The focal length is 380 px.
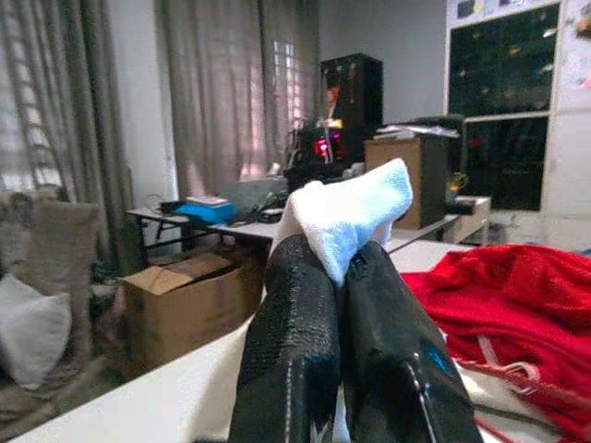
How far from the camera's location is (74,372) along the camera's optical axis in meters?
1.030

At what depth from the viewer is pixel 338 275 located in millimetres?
72

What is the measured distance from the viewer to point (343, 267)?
0.073 m

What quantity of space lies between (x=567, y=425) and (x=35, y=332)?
1.101m

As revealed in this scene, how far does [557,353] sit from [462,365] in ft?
0.360

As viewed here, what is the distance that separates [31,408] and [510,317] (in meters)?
1.079

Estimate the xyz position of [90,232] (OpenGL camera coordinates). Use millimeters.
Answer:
(-593, -27, -1073)

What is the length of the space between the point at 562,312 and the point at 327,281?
0.490m

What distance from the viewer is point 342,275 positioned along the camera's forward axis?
0.072 meters

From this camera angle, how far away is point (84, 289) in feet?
3.512

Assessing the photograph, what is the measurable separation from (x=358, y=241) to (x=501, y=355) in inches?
17.87

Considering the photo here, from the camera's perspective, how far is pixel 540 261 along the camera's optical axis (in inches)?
19.53

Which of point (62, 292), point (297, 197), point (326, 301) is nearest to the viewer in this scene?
point (326, 301)

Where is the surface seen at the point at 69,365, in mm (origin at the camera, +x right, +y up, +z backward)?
(-620, -388, -1022)

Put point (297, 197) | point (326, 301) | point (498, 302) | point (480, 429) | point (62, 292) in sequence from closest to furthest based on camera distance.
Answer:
point (326, 301) → point (297, 197) → point (480, 429) → point (498, 302) → point (62, 292)

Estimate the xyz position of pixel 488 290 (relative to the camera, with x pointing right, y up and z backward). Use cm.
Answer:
(27.3, -9.7, -53.7)

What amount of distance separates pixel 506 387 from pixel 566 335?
0.088 m

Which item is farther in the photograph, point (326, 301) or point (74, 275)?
point (74, 275)

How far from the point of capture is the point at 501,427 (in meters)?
0.405

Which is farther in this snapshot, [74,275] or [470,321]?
[74,275]

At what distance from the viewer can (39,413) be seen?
932 millimetres

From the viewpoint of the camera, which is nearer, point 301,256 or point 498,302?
point 301,256

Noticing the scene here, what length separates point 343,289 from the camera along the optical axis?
70 mm
